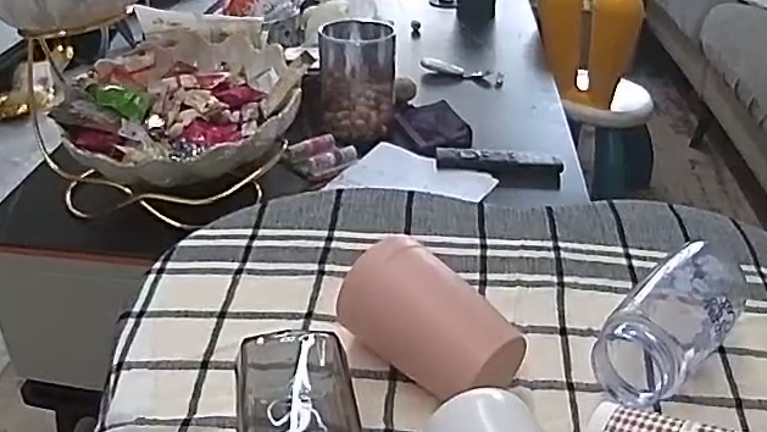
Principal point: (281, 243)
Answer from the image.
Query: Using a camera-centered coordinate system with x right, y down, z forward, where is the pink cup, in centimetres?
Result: (7.6, 2.9, 44.1)
